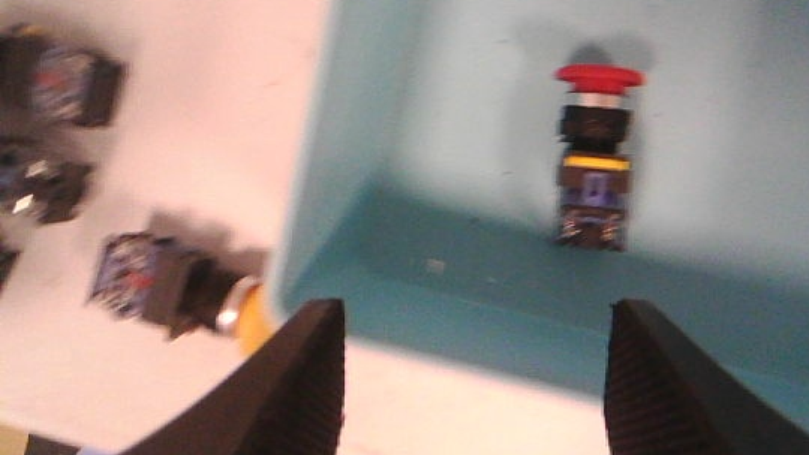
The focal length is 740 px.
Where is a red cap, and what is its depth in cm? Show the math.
Location: (588, 77)
Opposite edges: (556, 76), (642, 82)
Apparent size = √((642 − 556)² + (82 − 76)²) = 86 px
Actual size ≈ 3.6 cm
Distance from the camera = focal length × actual size / apparent size = 740 × 3.6 / 86 = 31.0 cm
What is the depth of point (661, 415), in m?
0.089
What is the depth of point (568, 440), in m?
0.346
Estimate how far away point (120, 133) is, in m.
0.354
